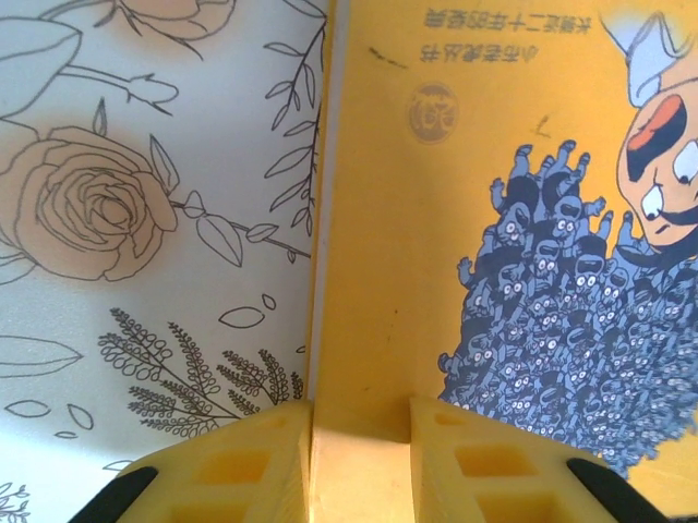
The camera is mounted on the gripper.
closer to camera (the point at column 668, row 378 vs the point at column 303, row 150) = point at column 303, row 150
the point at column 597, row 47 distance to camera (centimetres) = 7.6
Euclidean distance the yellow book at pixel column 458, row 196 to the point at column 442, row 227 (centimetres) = 0.6
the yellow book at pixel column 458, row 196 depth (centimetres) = 7.9
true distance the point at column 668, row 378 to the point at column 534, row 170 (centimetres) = 7.0
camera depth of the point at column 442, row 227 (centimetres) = 8.0
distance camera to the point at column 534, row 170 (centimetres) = 8.2
